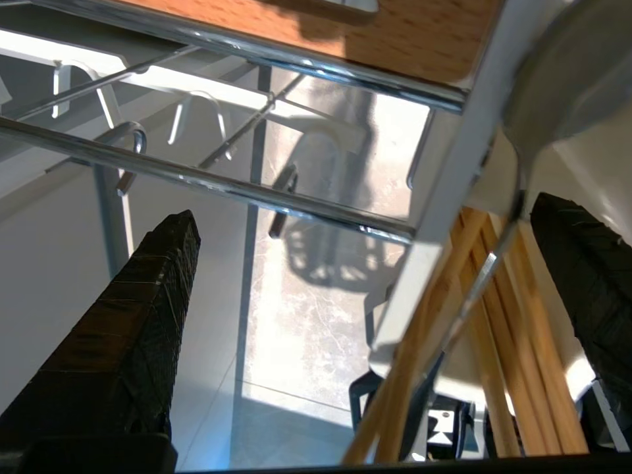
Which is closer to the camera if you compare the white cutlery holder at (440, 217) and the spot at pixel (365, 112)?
white cutlery holder at (440, 217)

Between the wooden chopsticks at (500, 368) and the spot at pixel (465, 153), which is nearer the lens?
spot at pixel (465, 153)

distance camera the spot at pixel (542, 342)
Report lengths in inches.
5.3

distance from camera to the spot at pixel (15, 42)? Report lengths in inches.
8.2

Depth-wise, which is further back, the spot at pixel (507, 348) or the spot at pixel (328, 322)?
spot at pixel (328, 322)

